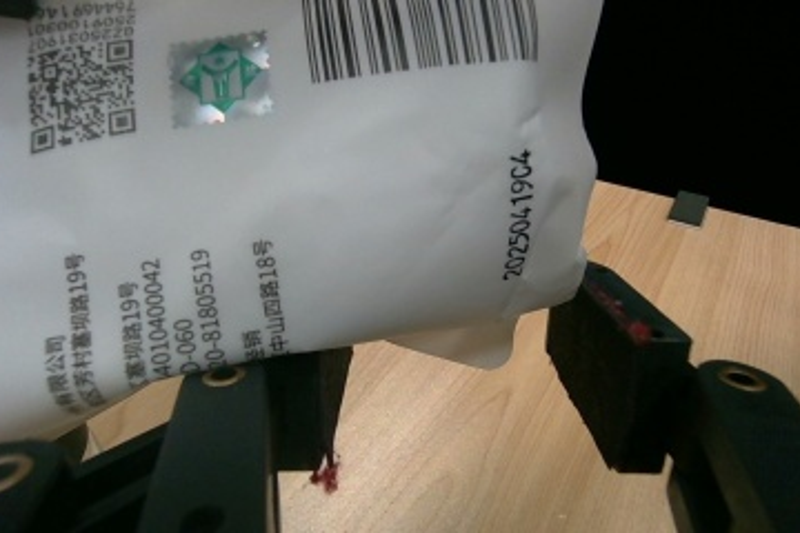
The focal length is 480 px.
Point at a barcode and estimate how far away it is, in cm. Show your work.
Position in the image: (370, 36)
Opposite edges: (307, 41), (536, 41)
Size in the image = 536 - 307 = 229 px
True size: about 2.8 cm
Distance = focal length * true size / size in the image = 480 * 2.8 / 229 = 5.9 cm
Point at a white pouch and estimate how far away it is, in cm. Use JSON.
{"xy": [252, 178], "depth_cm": 5.6}
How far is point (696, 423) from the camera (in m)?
0.064
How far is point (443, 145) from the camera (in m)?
0.058
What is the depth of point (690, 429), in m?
0.066
